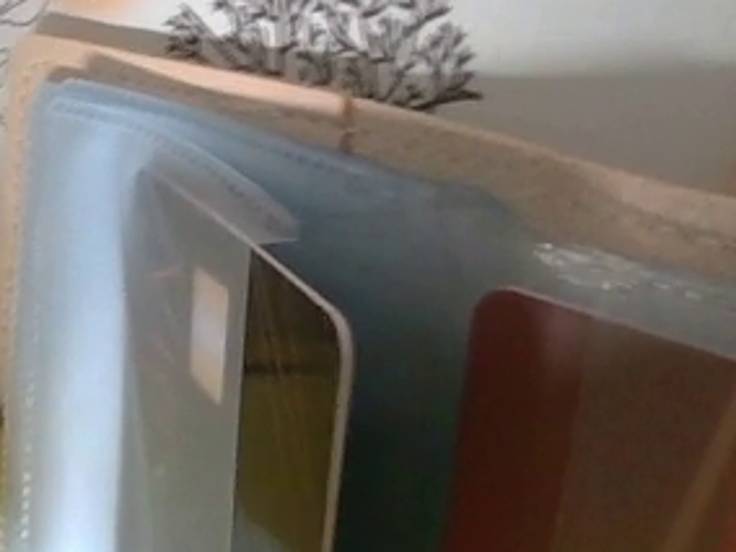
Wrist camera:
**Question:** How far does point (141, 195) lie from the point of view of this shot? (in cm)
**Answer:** 12.4 centimeters

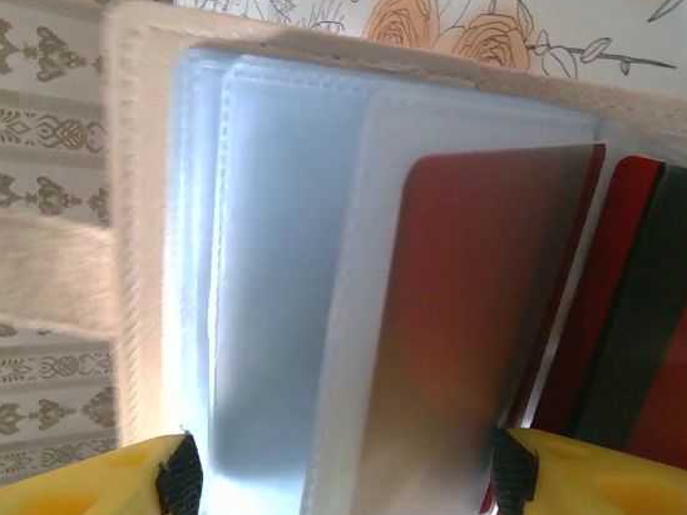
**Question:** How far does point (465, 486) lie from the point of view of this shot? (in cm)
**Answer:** 10.4 centimeters

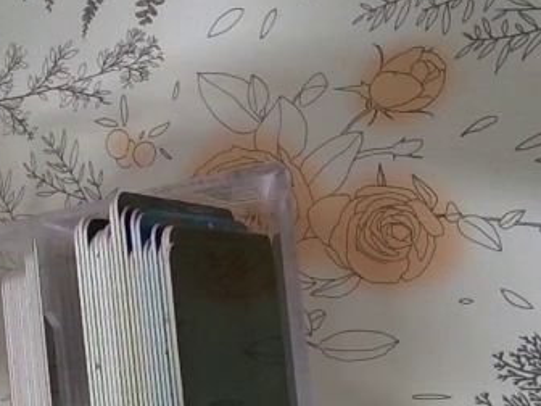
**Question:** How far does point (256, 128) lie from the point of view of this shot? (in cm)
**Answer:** 18.5 centimeters

